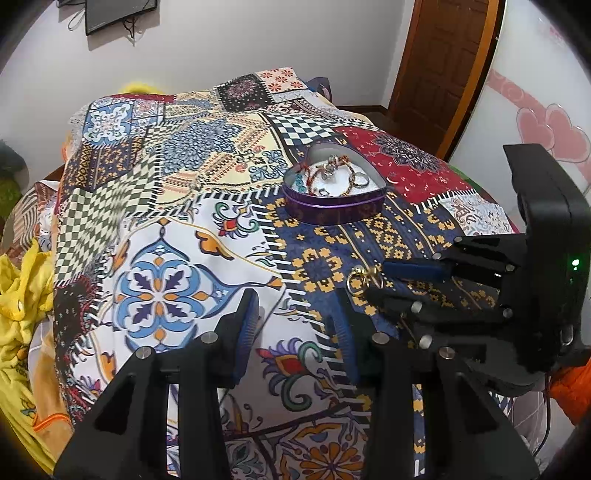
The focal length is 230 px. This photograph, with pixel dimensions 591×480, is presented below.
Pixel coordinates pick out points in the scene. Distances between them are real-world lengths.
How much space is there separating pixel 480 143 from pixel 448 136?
18.7 cm

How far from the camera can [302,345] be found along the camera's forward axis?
0.126m

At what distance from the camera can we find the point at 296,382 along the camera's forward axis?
105 mm

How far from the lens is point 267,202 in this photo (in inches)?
9.16

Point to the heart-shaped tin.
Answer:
(334, 195)

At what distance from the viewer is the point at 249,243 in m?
0.198

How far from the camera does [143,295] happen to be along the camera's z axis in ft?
0.408

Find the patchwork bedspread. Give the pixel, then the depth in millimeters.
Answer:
(221,155), 255 millimeters

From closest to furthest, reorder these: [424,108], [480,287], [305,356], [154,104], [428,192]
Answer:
[305,356], [480,287], [428,192], [154,104], [424,108]

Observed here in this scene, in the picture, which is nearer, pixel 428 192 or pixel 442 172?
pixel 428 192

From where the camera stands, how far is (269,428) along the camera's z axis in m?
0.089

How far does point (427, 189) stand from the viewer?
0.790 ft

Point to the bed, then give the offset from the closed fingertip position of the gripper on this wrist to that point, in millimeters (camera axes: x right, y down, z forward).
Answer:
(155, 206), offset (-149, -68, 75)

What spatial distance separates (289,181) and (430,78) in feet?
6.301

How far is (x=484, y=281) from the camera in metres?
0.116

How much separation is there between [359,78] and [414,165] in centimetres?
177.6

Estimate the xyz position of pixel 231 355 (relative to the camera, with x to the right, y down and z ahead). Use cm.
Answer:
(-2.4, 4.3, 7.3)

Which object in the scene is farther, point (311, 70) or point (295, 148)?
point (311, 70)

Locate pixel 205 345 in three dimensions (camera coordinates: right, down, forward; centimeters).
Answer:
(-3.4, 4.0, 7.3)

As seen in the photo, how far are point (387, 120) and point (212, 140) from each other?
2.042 metres
